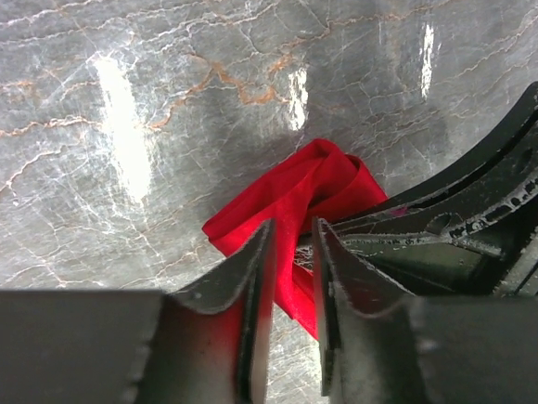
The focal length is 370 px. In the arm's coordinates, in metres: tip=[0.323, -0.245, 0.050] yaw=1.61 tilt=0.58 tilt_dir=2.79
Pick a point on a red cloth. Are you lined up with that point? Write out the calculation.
Red cloth: at (326, 183)
Spot straight below the gripper: (289, 219)
Offset right in the image ~ 0.018 m
Offset up in the image ~ 0.012 m
Image right, in the arm's axes = (cos(yaw), sin(yaw)) = (cos(1.61), sin(1.61)) = (-0.039, 0.999)
Image up, in the arm's axes = (-sin(yaw), cos(yaw)) = (-0.999, -0.039)
Move = offset right * image right + offset up * image up = 0.018 * (-0.039, 0.999) + 0.012 * (-0.999, -0.039) = (-0.013, 0.018) m
Goal = tip + move = (0.323, -0.245) + (-0.013, 0.018) = (0.310, -0.227) m
Length of the move = sqrt((-0.013)**2 + 0.018**2) = 0.022 m
Lined up (within 0.02 m)? 0.022 >= 0.02, so no
